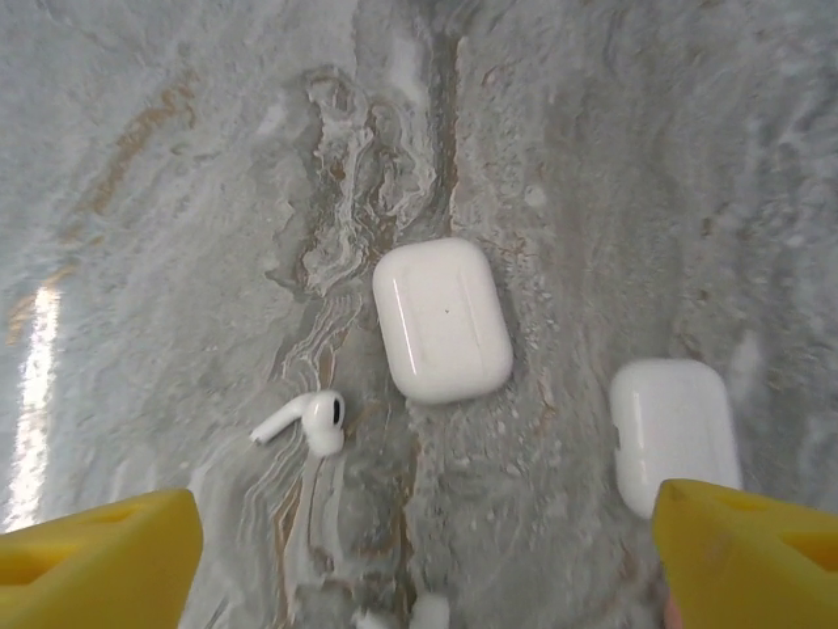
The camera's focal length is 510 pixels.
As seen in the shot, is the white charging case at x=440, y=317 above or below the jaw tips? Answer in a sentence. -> In the shot, the white charging case at x=440, y=317 is above the jaw tips.
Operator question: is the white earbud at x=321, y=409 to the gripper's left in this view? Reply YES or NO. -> YES
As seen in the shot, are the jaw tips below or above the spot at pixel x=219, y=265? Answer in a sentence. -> In the shot, the jaw tips are below the spot at pixel x=219, y=265.
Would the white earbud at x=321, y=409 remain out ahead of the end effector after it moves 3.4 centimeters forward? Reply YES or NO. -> YES
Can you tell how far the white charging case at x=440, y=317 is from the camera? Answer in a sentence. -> Measured from the camera, the white charging case at x=440, y=317 is 18 centimeters away.
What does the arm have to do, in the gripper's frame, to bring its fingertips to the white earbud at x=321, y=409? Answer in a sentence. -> In the gripper's own frame, the offset from the fingertips to the white earbud at x=321, y=409 is 3 centimeters left, 3 centimeters down and 7 centimeters forward.
